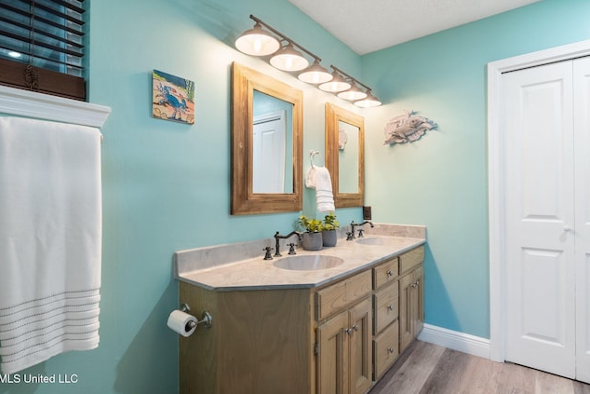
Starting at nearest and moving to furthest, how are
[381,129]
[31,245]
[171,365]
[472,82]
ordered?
[31,245] < [171,365] < [472,82] < [381,129]

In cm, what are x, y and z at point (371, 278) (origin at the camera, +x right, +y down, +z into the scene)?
(42, 45, 171)

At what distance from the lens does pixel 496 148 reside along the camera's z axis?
215 cm

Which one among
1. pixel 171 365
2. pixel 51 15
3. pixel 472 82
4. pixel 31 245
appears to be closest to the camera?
pixel 31 245

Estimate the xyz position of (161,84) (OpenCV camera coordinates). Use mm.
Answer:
(-580, -489, 1357)

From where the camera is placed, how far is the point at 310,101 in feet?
7.24

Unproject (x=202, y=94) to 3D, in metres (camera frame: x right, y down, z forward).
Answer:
(-0.45, -0.50, 1.52)

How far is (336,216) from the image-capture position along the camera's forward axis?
8.01 ft

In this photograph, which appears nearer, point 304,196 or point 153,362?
point 153,362

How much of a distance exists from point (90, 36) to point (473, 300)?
2.69 m

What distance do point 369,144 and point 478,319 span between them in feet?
5.18

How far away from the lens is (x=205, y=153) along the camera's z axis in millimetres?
1529

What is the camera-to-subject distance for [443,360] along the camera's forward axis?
2.16 meters

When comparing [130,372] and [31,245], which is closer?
[31,245]

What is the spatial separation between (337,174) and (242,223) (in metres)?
1.01

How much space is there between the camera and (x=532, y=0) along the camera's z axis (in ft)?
6.65

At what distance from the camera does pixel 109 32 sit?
47.7 inches

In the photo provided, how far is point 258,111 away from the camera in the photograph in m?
1.78

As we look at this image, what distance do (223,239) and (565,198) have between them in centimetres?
209

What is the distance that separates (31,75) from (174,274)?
907 millimetres

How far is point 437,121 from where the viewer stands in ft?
7.90

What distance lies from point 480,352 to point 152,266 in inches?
89.4

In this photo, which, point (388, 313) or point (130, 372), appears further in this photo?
point (388, 313)
